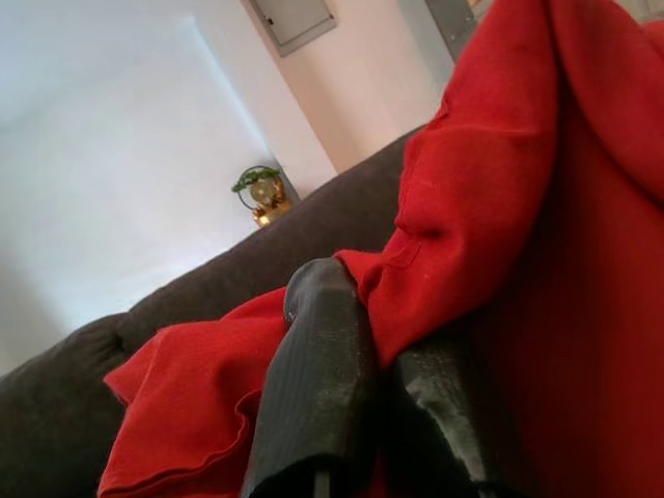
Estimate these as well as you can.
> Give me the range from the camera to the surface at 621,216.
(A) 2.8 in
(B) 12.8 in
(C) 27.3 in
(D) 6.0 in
A
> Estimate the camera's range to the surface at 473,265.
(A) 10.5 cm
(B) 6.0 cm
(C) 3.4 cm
B
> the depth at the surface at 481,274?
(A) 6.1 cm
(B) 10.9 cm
A
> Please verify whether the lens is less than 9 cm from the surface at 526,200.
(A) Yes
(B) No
A
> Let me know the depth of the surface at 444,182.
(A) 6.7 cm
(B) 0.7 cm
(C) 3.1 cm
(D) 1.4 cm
A
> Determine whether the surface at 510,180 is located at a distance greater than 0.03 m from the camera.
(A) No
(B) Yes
B
